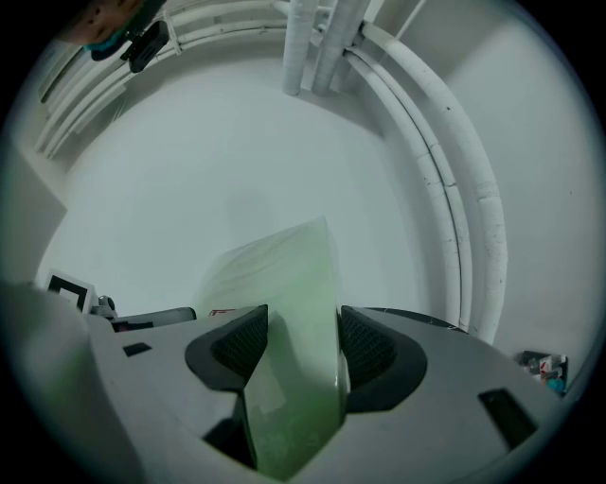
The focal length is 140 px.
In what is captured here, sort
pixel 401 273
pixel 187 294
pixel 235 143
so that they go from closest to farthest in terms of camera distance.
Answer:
pixel 187 294 < pixel 235 143 < pixel 401 273

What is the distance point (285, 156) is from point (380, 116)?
2.251ft

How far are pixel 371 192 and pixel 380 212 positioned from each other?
0.11 m

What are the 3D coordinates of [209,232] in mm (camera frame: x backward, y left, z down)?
(-559, 409, -40)

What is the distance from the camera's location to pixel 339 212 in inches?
25.63

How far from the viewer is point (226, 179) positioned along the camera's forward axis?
0.58 metres

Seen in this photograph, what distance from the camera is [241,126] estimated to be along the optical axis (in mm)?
599

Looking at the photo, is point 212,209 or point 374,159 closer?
point 212,209

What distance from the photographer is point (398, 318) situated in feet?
0.21

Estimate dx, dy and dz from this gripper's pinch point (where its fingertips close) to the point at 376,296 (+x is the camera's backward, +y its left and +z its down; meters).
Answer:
(-0.546, -0.378, 0.228)

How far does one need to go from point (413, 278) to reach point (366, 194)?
0.56 m

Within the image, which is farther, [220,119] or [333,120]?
[333,120]

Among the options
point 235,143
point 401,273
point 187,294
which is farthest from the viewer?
point 401,273

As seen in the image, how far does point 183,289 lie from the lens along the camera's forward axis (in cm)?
51.8

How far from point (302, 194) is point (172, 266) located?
0.69 metres

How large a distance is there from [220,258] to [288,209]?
1.195ft

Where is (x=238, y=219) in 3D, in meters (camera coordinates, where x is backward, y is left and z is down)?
(-0.583, 0.282, -0.093)

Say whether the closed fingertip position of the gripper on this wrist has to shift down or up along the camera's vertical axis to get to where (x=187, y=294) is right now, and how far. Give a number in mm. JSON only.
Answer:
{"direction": "down", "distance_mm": 190}

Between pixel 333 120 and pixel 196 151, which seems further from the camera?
pixel 333 120

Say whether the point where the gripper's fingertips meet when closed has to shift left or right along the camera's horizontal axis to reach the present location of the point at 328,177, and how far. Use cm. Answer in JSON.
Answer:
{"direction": "right", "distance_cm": 12.8}

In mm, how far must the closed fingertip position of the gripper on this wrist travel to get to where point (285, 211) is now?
546

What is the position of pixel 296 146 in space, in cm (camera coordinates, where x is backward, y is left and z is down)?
(-64.0, 3.2, -48.0)

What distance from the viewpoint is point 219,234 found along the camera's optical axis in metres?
0.57

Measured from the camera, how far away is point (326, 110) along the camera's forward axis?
2.242ft

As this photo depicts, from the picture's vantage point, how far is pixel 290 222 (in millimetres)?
615

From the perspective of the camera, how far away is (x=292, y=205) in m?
0.62

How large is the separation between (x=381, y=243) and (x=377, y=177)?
1.202 ft
